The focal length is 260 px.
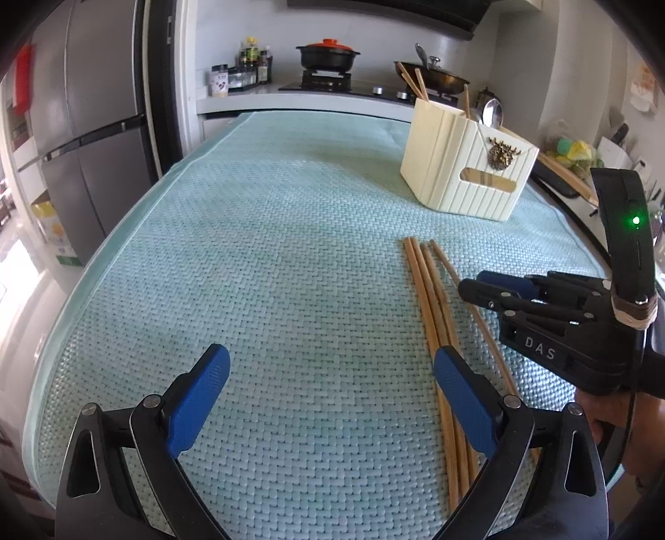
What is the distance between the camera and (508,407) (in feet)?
0.200

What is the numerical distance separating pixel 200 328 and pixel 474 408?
0.164 meters

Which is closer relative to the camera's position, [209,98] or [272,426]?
[272,426]

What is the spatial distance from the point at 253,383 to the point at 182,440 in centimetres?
7.8

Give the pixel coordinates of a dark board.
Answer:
[565, 183]

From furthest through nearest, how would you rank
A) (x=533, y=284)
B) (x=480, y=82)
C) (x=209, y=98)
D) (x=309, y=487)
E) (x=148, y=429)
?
(x=480, y=82) > (x=209, y=98) > (x=533, y=284) > (x=309, y=487) > (x=148, y=429)

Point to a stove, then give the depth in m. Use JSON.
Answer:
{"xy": [324, 81], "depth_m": 0.751}

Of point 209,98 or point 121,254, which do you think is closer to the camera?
point 121,254

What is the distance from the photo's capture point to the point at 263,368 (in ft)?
0.476

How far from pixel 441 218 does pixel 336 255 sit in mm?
155

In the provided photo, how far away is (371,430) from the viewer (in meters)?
0.122

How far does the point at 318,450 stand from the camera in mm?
113

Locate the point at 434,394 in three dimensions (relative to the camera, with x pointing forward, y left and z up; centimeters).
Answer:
(14.0, -6.5, -7.5)

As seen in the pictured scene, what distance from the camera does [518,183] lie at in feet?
0.846

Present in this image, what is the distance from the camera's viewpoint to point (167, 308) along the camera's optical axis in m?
0.164

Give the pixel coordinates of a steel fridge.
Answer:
(83, 125)

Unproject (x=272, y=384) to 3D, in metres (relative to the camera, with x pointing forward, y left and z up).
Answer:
(0.138, 0.034, -0.064)

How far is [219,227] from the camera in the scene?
23.6 cm

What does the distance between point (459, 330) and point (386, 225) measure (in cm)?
13.4

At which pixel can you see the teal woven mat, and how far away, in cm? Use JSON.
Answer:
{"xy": [270, 249], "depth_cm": 21.9}

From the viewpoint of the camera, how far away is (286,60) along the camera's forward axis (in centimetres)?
89.9
